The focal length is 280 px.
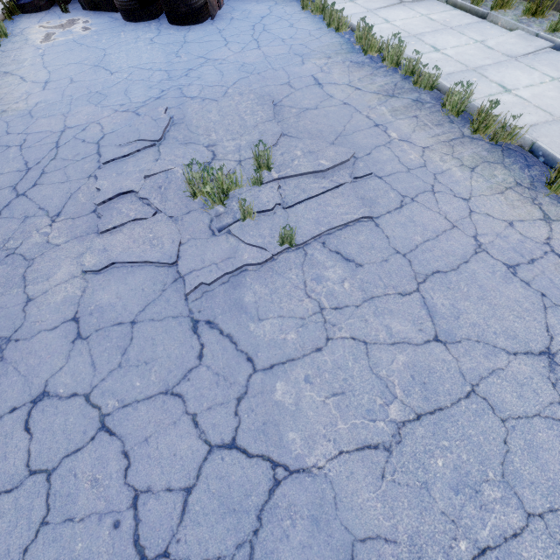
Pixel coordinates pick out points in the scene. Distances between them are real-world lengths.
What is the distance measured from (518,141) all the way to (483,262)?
245 cm

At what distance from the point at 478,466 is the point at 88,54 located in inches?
406

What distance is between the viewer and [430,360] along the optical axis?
8.10ft

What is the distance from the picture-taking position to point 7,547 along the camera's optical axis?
1927mm

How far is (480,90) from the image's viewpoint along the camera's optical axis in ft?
16.3

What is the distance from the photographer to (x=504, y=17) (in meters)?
6.40

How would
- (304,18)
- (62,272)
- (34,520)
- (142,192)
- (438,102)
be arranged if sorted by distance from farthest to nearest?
(304,18), (438,102), (142,192), (62,272), (34,520)

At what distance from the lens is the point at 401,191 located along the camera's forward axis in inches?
144

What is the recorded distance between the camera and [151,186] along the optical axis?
12.5 feet

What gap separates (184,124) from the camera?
4.80m

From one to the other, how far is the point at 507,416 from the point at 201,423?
2437mm

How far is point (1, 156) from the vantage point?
4570 mm

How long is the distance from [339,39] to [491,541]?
871 centimetres

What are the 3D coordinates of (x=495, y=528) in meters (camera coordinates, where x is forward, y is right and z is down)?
(1.86, 1.43, 1.65)

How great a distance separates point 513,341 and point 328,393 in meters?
1.75

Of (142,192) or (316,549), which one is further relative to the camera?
(142,192)

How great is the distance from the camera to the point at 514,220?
10.8 feet

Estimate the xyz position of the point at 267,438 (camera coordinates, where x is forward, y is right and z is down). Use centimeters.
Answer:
(220, -10, 125)

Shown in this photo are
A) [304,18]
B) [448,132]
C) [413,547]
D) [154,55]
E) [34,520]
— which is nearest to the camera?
[413,547]

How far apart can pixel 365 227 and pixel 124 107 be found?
5119 mm

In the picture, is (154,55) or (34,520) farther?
(154,55)

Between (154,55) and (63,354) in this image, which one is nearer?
(63,354)

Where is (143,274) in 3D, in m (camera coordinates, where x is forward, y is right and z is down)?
(3.13, -1.52, -0.06)
